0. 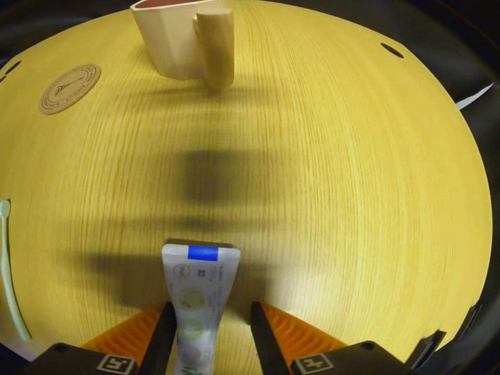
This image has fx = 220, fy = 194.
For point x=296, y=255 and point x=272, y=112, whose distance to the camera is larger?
point x=272, y=112
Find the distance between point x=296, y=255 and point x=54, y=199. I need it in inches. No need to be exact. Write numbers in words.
eight inches
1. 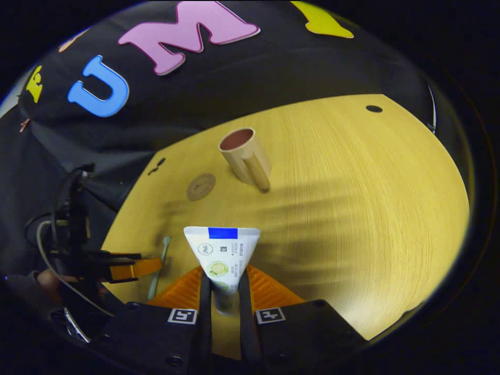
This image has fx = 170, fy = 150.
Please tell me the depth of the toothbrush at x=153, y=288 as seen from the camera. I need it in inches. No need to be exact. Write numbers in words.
nine inches
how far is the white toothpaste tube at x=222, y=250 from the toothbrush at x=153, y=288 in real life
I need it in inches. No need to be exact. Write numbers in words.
eleven inches
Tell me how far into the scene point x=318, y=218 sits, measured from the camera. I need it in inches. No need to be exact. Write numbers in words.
nine inches
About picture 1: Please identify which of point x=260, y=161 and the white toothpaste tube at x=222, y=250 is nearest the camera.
the white toothpaste tube at x=222, y=250
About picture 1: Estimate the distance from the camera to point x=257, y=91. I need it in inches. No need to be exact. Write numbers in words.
eighteen inches
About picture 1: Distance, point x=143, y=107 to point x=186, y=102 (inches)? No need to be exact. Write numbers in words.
seven inches
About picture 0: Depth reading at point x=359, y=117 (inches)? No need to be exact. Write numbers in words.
seven inches
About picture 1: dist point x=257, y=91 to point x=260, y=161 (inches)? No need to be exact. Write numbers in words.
thirteen inches
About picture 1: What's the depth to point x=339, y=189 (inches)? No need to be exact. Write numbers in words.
ten inches
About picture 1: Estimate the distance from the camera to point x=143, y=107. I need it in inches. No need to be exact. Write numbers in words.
nineteen inches
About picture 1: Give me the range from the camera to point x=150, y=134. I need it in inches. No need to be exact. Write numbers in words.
twenty-five inches
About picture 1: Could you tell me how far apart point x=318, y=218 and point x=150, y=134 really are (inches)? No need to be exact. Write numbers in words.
thirty inches
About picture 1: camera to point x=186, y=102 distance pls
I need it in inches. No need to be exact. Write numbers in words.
nineteen inches
